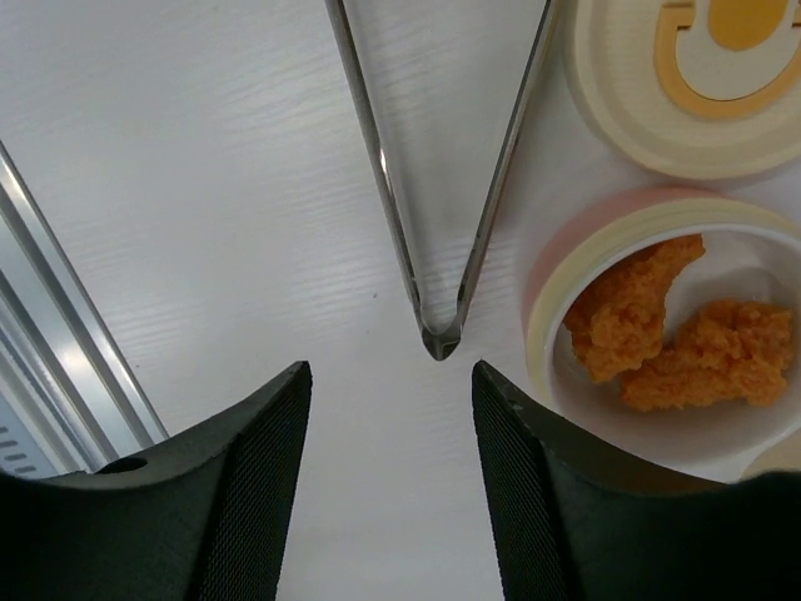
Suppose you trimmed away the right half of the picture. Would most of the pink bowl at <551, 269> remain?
No

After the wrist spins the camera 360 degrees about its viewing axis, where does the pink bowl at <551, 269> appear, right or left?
Right

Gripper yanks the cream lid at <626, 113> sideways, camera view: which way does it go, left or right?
Left

